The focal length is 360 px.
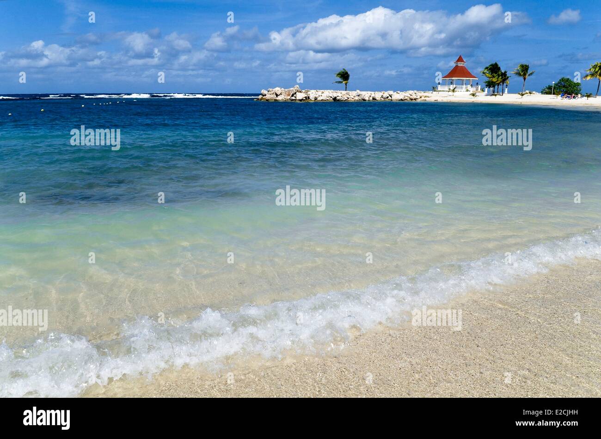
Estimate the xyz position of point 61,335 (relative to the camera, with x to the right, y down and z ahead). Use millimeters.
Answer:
(-2688, 1299, 4066)

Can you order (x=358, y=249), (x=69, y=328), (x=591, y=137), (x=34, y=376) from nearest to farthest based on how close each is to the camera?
(x=34, y=376) < (x=69, y=328) < (x=358, y=249) < (x=591, y=137)

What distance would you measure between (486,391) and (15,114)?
51.7m

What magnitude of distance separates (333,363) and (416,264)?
8.94ft

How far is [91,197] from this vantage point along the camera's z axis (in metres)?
9.42

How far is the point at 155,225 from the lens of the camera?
741cm

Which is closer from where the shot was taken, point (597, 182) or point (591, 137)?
point (597, 182)

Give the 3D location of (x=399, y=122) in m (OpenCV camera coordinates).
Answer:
(9.48, -9.32, 34.75)

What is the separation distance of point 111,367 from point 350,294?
2.88 m

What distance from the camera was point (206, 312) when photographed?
14.6 ft

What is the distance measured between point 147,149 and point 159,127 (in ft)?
36.6

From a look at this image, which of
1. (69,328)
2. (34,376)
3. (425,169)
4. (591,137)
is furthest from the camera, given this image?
(591,137)

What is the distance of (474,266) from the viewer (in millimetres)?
5637

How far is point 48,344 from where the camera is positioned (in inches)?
154

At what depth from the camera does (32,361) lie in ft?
11.9

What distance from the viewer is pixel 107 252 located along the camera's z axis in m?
6.12

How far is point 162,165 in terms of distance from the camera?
13523mm

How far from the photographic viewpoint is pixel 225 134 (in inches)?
893

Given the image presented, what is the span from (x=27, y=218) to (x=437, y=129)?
26.4 metres

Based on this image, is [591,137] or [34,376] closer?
[34,376]

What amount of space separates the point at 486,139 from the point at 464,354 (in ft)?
68.6

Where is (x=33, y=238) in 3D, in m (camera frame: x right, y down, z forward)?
(-4.91, 0.35, 6.66)

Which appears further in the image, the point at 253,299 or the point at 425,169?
the point at 425,169
